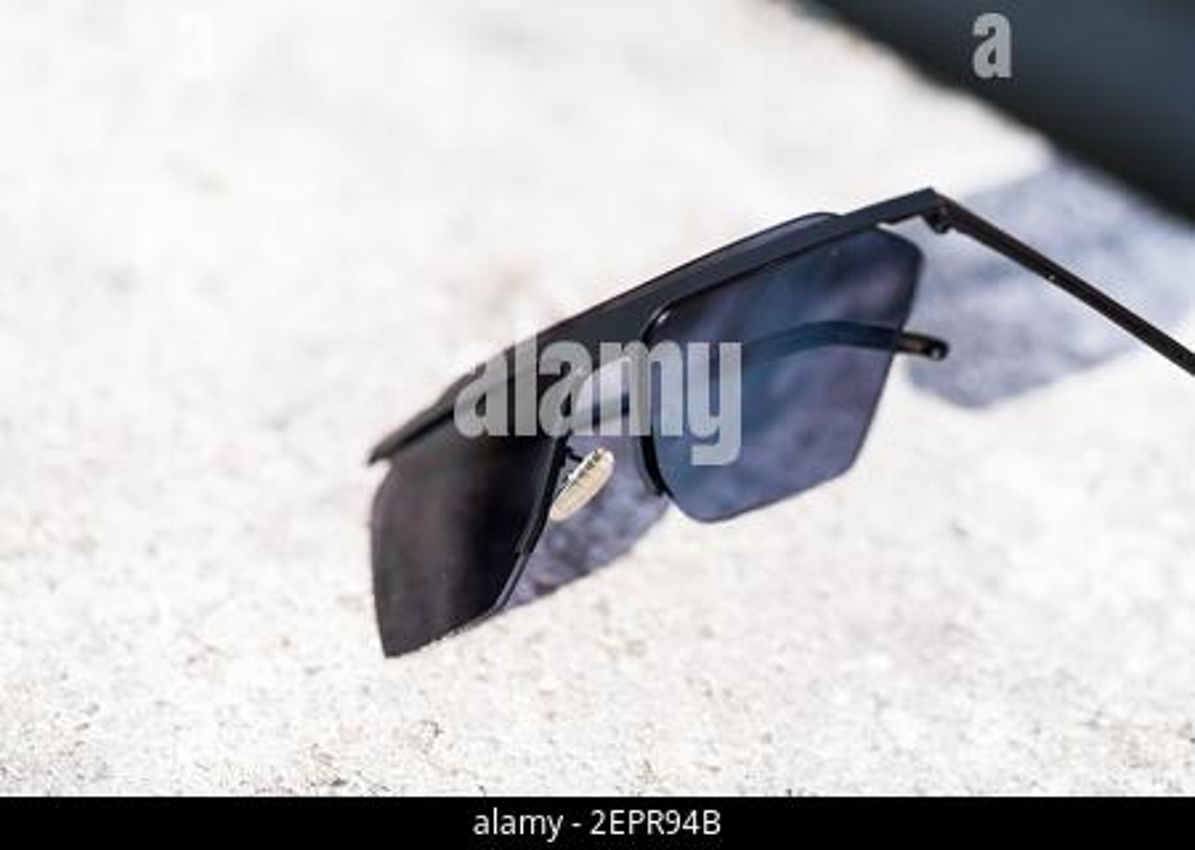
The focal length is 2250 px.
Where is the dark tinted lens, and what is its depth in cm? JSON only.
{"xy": [792, 370], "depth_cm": 39.7}
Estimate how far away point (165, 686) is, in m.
0.365
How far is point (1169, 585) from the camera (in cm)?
39.2
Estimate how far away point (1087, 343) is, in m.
0.443
